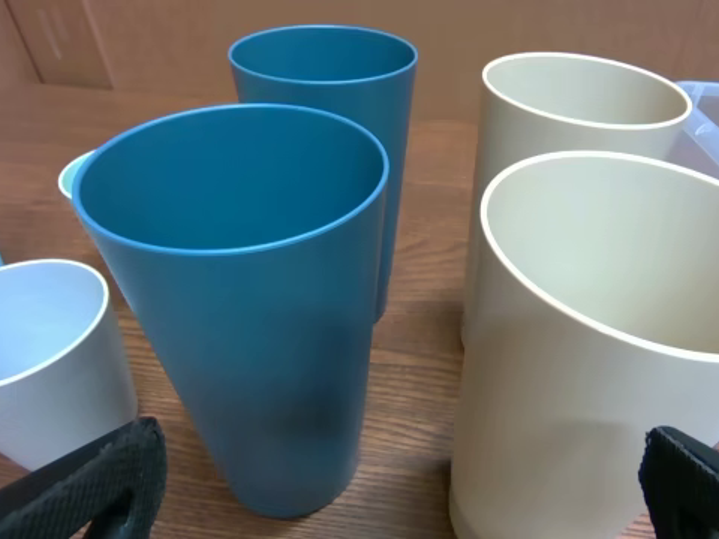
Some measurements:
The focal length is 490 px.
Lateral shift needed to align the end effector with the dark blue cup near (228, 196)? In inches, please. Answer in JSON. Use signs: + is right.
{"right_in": -2.7}
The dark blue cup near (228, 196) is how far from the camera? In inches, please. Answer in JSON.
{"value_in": 7.4}
